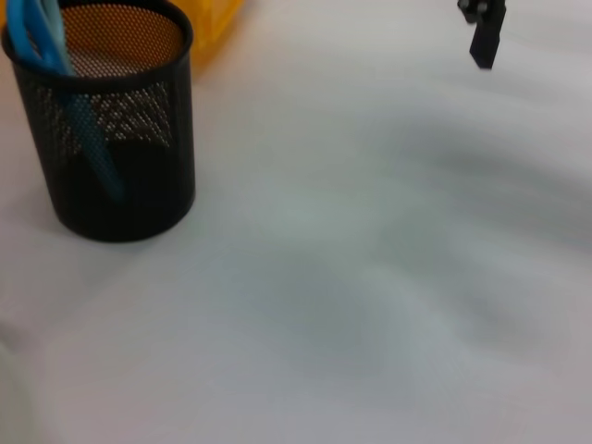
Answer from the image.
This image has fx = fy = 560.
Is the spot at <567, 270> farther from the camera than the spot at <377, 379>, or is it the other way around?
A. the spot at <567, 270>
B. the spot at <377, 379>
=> A
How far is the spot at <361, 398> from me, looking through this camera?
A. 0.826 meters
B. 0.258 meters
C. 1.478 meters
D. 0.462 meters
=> B
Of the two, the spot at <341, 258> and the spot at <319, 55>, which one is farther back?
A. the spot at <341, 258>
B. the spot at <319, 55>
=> B
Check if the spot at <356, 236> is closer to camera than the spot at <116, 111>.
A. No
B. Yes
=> A
